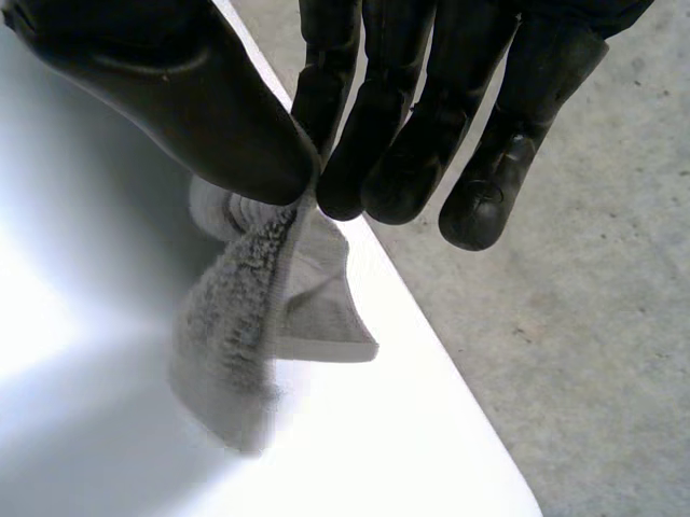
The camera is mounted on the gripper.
Q: How far into the scene is pixel (652, 163), counting from the camera? Tell me briefly.
A: From the viewpoint of this photo, pixel (652, 163) is 50 centimetres away.
Q: Could you tell me how far apart pixel (522, 494) and pixel (162, 415) really are? Tell me briefly.
A: The 3D distance between pixel (522, 494) and pixel (162, 415) comes to 52 centimetres.
Q: What's the z-distance of pixel (150, 365) from the camera? Tell me briefly.
A: Along the camera's viewing axis, pixel (150, 365) is 26 centimetres out.
